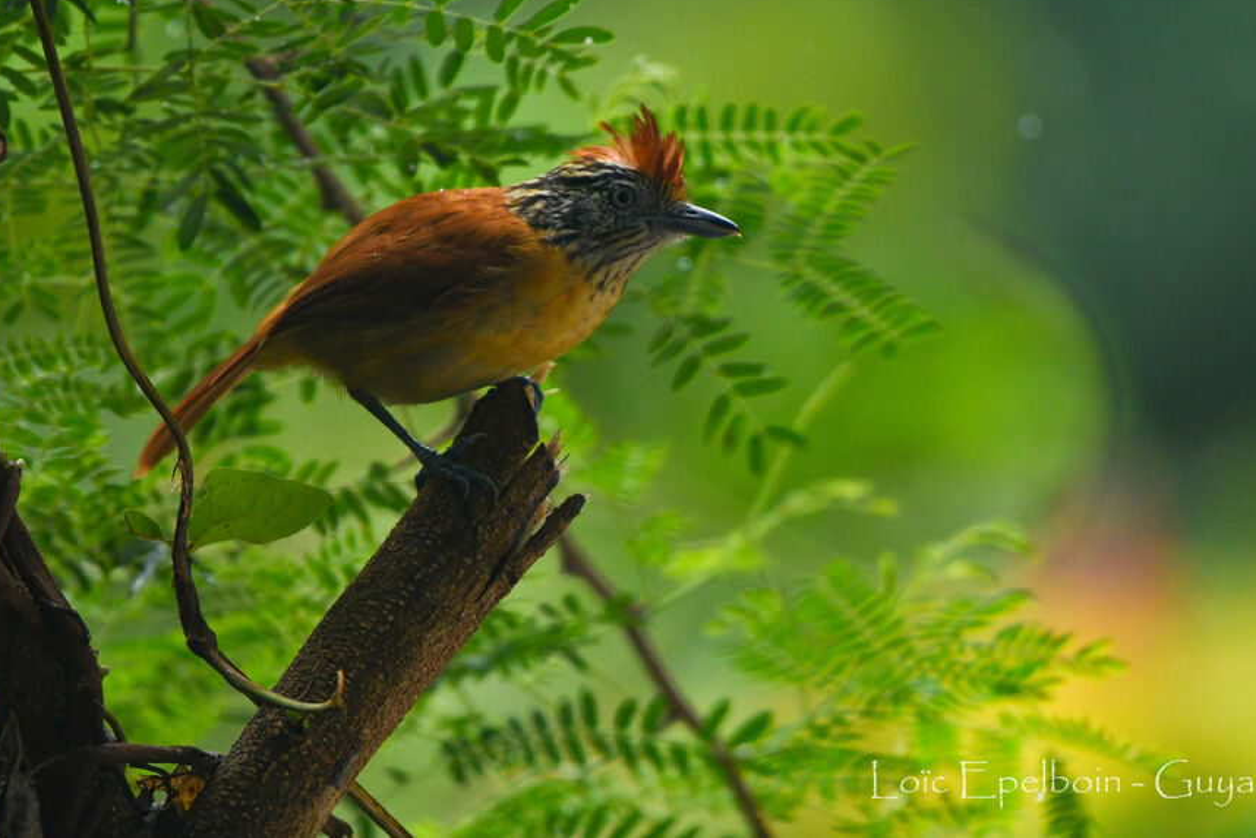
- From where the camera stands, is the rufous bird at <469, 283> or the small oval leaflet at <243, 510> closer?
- the small oval leaflet
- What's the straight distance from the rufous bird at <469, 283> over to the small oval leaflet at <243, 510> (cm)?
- 12.7 cm
